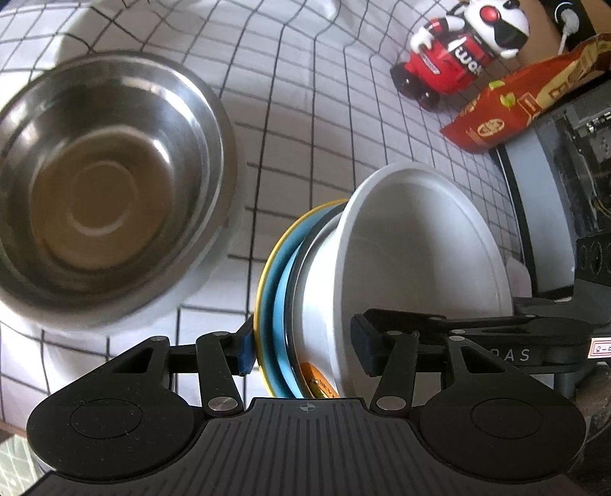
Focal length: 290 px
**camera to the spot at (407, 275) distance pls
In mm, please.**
approximately 177 mm

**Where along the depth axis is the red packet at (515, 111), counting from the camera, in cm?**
approximately 29.9 cm

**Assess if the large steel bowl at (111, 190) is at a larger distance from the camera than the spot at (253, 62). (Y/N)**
N

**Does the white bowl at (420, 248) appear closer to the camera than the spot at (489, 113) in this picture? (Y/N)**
Y

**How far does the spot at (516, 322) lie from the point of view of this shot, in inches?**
approximately 4.7 in

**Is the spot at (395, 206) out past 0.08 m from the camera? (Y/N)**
Y

